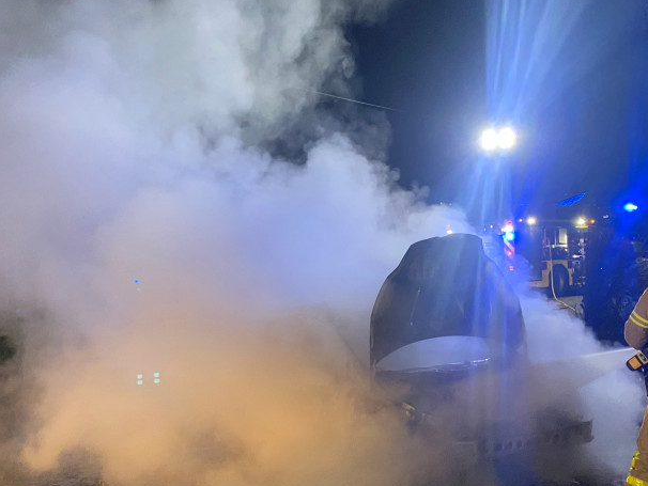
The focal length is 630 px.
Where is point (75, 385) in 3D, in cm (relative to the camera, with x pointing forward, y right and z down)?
(673, -270, 154)

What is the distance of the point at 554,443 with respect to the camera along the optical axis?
17.4 feet

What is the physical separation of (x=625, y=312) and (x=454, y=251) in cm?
717

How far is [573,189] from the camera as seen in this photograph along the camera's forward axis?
18.7m

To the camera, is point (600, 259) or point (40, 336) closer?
point (40, 336)

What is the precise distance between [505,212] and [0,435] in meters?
10.8

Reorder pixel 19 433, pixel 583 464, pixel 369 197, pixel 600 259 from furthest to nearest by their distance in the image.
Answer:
pixel 600 259 > pixel 369 197 > pixel 19 433 > pixel 583 464

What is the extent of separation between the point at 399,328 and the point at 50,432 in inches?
146

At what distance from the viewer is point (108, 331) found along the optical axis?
697 centimetres

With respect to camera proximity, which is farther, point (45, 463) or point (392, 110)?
point (392, 110)

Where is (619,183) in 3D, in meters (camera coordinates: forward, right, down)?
(16.14, 7.49, -1.51)

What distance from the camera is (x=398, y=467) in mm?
4907

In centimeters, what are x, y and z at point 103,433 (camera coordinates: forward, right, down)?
(619, -220, 190)

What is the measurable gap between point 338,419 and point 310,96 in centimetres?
471

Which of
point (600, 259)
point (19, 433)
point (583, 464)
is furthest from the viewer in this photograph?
point (600, 259)

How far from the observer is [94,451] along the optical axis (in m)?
6.06

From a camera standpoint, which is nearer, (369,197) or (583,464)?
(583,464)

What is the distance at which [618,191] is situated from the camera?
52.2 ft

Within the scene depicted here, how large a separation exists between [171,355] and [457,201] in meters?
6.03

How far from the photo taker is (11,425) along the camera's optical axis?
650cm

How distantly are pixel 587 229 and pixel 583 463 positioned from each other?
918 cm

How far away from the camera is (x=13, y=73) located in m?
5.84

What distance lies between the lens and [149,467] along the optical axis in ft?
18.1
